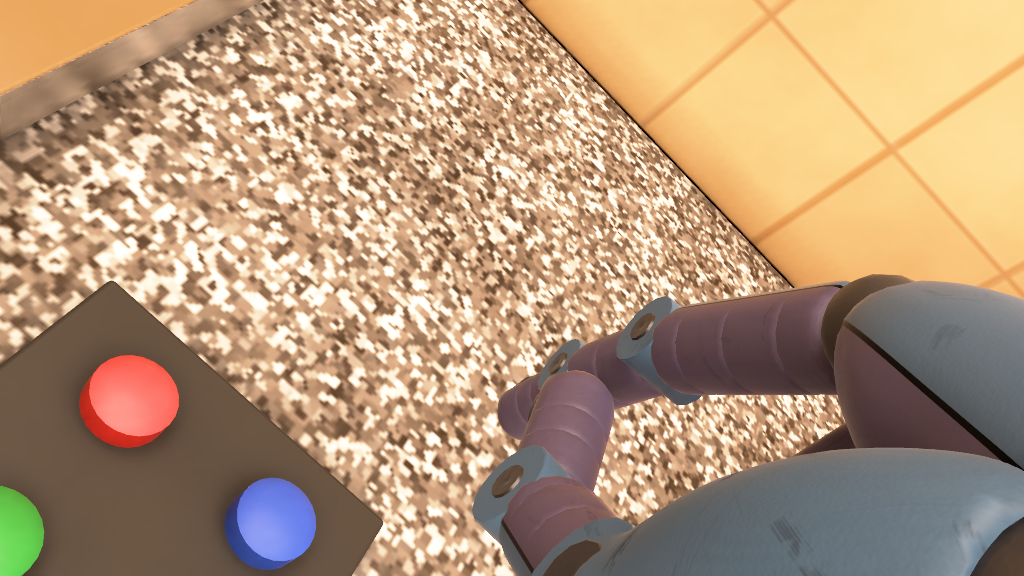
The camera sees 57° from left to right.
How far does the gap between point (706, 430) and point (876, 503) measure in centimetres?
45.5

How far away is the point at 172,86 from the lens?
1.329 ft

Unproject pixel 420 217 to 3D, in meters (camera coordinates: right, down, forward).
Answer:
(-0.046, -0.035, 0.466)

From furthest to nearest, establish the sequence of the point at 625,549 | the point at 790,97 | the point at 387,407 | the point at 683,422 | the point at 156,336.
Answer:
1. the point at 790,97
2. the point at 683,422
3. the point at 387,407
4. the point at 156,336
5. the point at 625,549

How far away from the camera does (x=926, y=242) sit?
641 mm

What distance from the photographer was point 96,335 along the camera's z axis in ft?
1.010

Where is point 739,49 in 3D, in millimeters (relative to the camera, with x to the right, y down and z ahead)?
(149, -156, 614)

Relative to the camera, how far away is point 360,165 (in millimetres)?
457

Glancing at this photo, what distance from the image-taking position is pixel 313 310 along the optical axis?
1.285ft

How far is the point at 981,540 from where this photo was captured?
0.258 ft

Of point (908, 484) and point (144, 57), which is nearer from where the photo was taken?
point (908, 484)

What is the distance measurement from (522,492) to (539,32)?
0.535 m

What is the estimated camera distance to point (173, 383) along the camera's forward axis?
30.5cm

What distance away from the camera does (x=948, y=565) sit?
7.9cm

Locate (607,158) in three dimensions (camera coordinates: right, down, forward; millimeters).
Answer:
(63, -85, 615)

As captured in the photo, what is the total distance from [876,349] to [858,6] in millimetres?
525

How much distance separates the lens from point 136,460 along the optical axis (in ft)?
0.968

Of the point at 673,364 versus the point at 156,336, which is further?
the point at 156,336

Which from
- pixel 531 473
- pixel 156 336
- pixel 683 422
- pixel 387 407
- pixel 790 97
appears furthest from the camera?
pixel 790 97

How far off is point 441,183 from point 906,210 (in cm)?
33.6

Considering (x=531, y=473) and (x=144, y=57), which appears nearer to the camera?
(x=531, y=473)

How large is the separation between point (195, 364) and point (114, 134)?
0.110 meters
